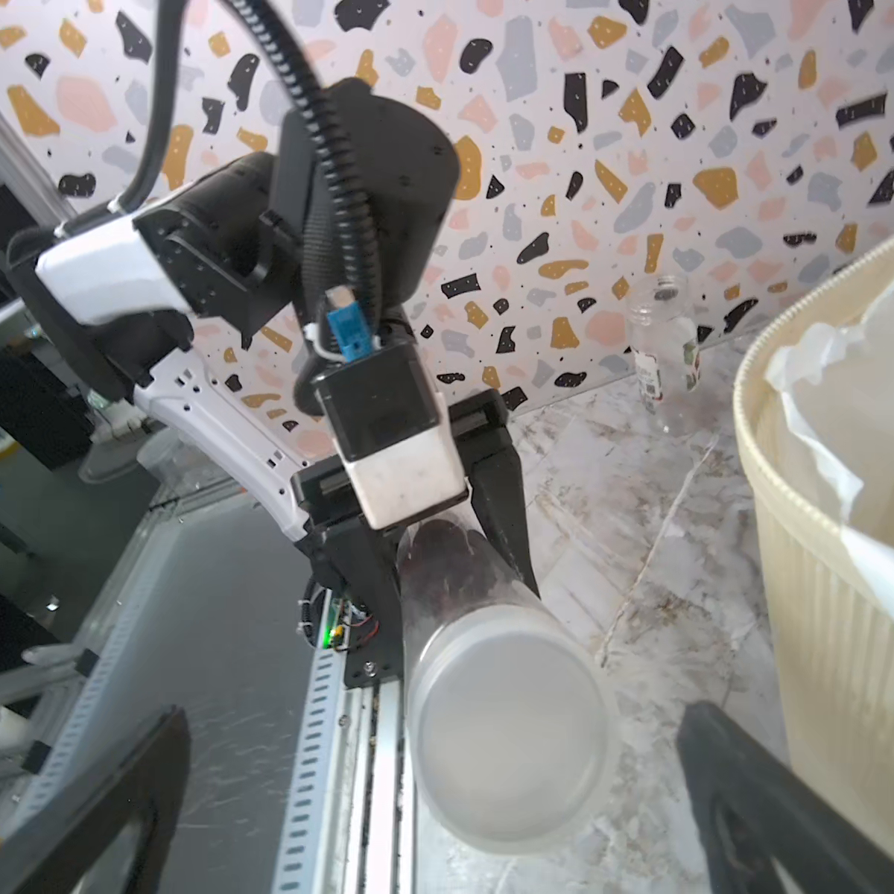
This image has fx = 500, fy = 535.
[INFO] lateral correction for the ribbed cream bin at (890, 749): right
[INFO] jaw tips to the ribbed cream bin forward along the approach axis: 2.2 inches
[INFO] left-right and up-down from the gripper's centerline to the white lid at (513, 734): 0.7 inches right, 1.1 inches down
